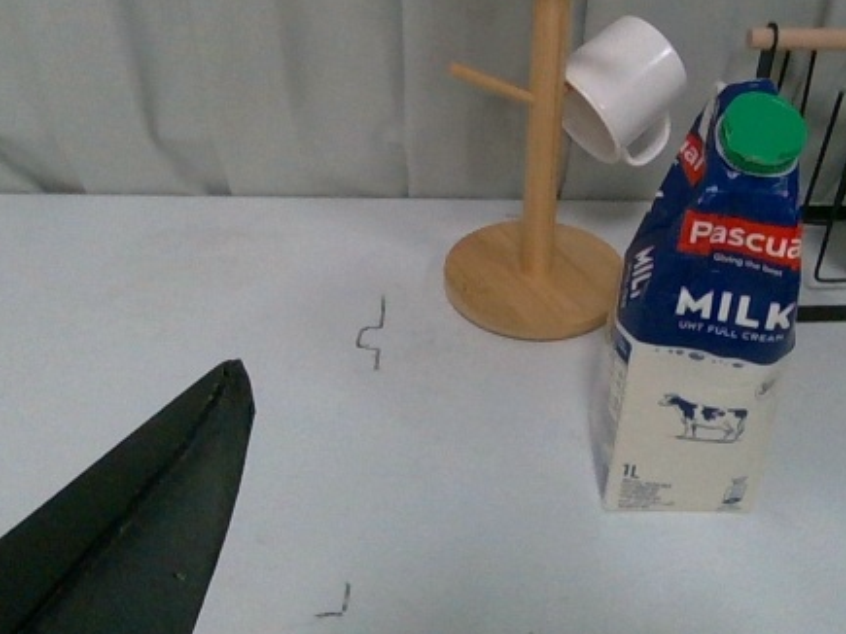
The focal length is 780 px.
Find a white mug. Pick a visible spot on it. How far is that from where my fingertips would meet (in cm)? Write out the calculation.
Where the fingertips would meet: pixel (552, 369), depth ≈ 10.2 cm
White mug: pixel (625, 76), depth ≈ 46.7 cm
Ahead = object depth - fingertip depth = 46.7 - 10.2 = 36.5 cm
Right of the fingertips ≈ 7.6 cm
Down from the fingertips ≈ -9.9 cm
Straight-line distance = √(ahead² + right² + down²) = √(36.5² + 7.6² + (-9.9)²) = 38.6 cm
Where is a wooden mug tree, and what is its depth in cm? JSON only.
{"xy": [533, 277], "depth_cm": 52.9}
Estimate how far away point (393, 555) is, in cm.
36.2
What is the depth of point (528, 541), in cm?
37.0
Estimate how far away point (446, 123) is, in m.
0.581
